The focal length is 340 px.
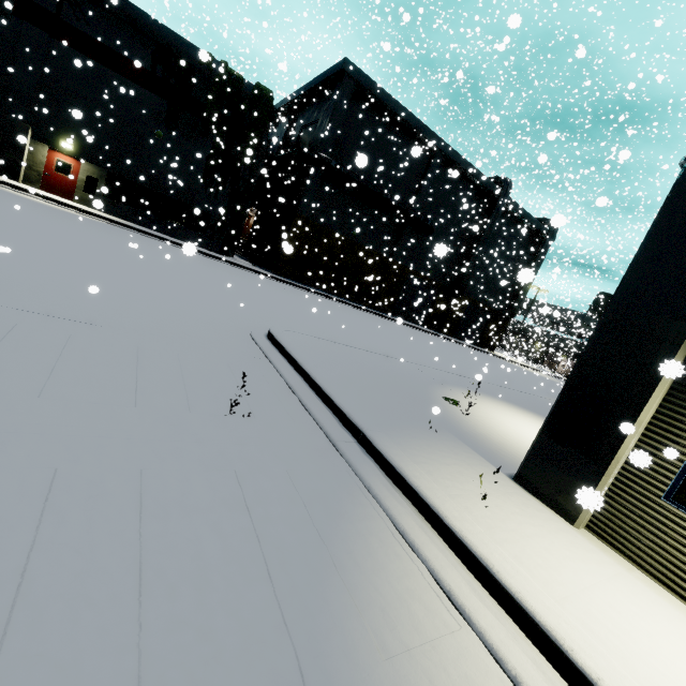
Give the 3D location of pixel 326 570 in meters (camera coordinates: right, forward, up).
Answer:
(-0.13, 2.71, -1.80)

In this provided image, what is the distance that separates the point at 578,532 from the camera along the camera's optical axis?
4.45 m

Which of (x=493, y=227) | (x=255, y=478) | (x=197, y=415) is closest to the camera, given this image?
(x=255, y=478)

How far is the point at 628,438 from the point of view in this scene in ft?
14.1

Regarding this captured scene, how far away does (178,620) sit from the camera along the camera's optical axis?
198cm

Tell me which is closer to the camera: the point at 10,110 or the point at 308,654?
the point at 308,654

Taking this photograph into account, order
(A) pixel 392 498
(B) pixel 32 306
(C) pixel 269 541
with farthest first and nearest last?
(B) pixel 32 306, (A) pixel 392 498, (C) pixel 269 541

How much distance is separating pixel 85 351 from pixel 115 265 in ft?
22.2

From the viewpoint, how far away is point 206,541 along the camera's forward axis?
2.52 metres

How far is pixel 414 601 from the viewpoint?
274cm

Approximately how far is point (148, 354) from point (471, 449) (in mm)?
5424

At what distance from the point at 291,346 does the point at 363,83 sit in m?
25.6

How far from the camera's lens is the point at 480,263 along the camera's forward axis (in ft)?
125

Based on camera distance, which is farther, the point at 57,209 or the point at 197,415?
the point at 57,209

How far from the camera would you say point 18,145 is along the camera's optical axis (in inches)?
709

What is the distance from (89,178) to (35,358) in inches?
854

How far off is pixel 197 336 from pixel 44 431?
400 centimetres

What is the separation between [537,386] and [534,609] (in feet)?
85.5

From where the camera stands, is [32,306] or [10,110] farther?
[10,110]

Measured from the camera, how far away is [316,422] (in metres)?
5.12

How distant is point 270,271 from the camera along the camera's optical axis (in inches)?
1096

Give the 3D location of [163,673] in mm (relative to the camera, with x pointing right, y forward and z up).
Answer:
(-906, 1731, -1669)

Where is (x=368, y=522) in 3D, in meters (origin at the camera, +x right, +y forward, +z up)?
(0.25, 3.44, -1.80)
